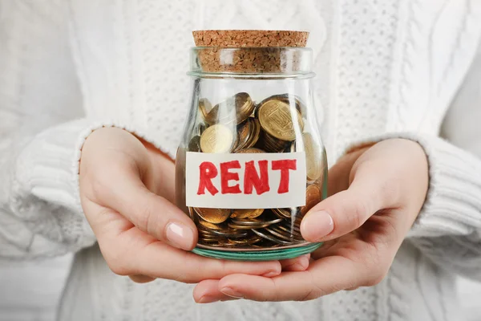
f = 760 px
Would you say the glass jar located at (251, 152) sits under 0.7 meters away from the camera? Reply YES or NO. YES
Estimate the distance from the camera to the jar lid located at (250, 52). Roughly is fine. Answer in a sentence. The photo places the jar lid located at (250, 52) at a depth of 0.37 meters.
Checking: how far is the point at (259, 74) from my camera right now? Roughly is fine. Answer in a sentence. Looking through the camera, the point at (259, 74) is about 0.38 meters away.
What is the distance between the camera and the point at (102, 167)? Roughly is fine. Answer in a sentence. The point at (102, 167) lies at roughly 0.40 meters from the camera.
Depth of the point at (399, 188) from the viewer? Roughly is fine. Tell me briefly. The point at (399, 188) is at a depth of 0.40 meters.
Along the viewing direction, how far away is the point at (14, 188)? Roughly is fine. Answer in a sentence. The estimated depth of the point at (14, 188) from the camera is 0.50 meters.
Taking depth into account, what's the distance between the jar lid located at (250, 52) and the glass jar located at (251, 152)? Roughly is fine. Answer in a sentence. Going straight from the jar lid located at (250, 52) to the glass jar located at (251, 152) covers 0.05 meters.
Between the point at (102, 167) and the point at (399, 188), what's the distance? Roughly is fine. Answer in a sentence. Measured point to point, the point at (102, 167) and the point at (399, 188) are 0.16 meters apart.
